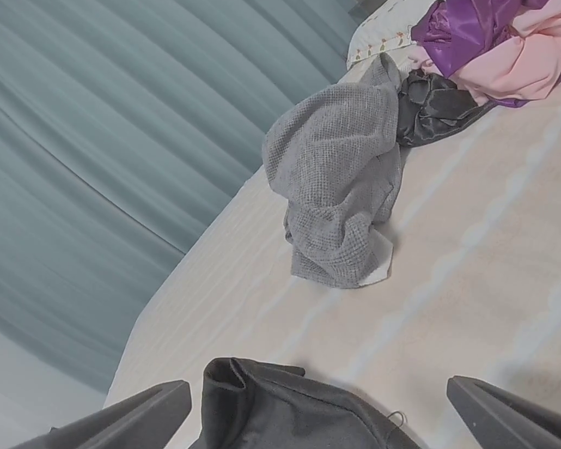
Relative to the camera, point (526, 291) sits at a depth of 12 cm.
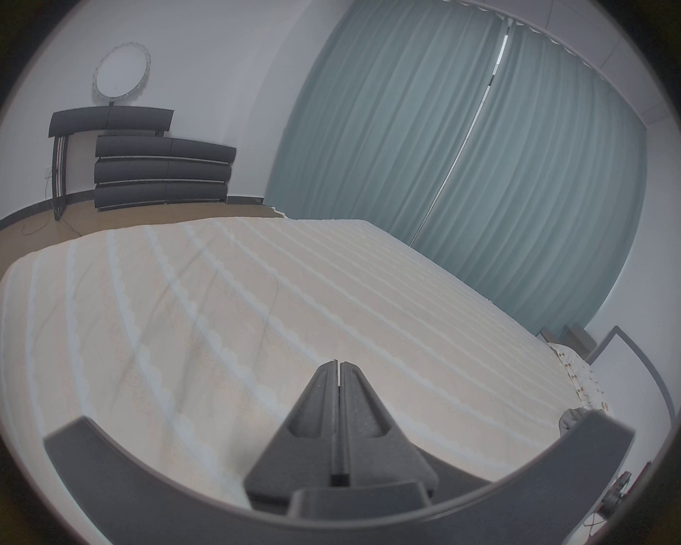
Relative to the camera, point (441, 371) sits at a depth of 27 cm.
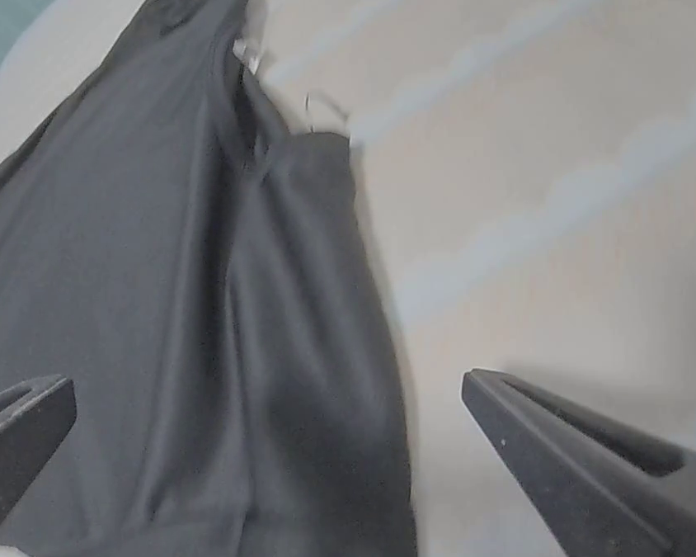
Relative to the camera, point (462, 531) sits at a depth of 11 cm.
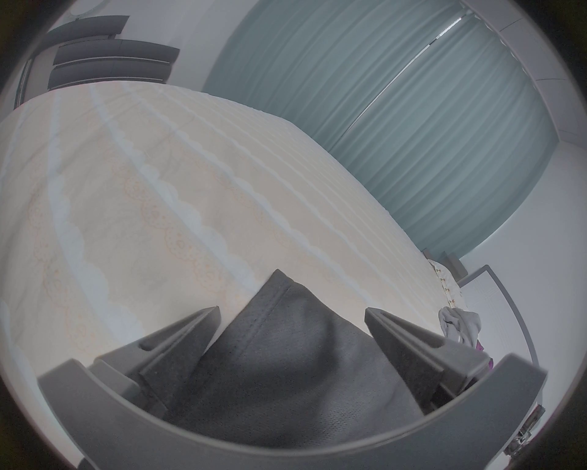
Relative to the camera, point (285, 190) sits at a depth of 22 cm.
